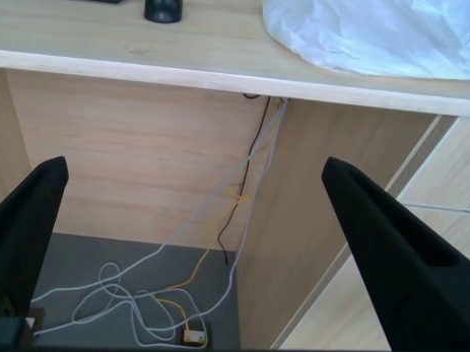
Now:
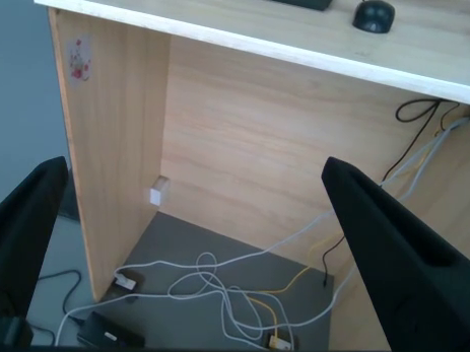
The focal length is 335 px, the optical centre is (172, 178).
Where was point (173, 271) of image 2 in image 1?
[73, 295]
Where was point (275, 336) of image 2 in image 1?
[187, 329]
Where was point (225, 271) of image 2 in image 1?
[130, 277]
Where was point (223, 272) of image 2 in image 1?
[128, 279]
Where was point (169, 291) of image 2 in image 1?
[73, 317]
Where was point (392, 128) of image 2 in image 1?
[244, 105]
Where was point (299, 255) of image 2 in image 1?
[197, 240]
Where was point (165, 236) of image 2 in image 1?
[62, 257]
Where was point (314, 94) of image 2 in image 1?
[164, 85]
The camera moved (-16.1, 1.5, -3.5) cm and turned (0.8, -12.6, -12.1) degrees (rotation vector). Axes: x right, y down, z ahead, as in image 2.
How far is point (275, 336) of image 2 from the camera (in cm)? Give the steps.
Same point in image 1: (187, 329)
Lens distortion: small
With the camera's turn undone = (187, 329) rotated by (-0.8, 12.6, 12.1) degrees = (228, 346)
Parallax in x = 228 - 275 = -47 px
Pixels from centre = 228 - 172 = 56 px
Depth = (focal length * move right - pixels from centre * move ahead) / parallax = (335 * (-16.1) - 56 * (-3.5)) / (-47) = (-5393.5 - (-196)) / (-47) = -5197.5 / (-47) = 110.6 cm
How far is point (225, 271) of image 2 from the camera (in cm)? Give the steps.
Same point in image 1: (130, 277)
Lens distortion: small
With the camera's turn undone = (130, 277) rotated by (-0.8, 12.6, 12.1) degrees = (183, 278)
Parallax in x = 183 - 225 = -42 px
Pixels from centre = 183 - 172 = 11 px
Depth = (focal length * move right - pixels from centre * move ahead) / parallax = (335 * (-16.1) - 11 * (-3.5)) / (-42) = (-5393.5 - (-38.5)) / (-42) = -5355 / (-42) = 127.5 cm
